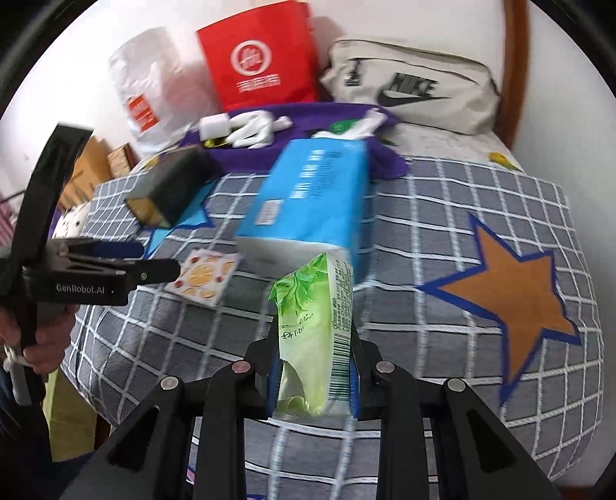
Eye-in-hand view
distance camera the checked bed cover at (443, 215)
Depth: 22.5cm.
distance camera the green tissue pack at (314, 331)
Depth: 9.1cm.
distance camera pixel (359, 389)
Depth: 7.0cm.
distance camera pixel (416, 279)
Depth: 18.4cm.
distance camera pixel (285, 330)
Depth: 9.9cm.
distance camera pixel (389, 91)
Depth: 33.3cm.
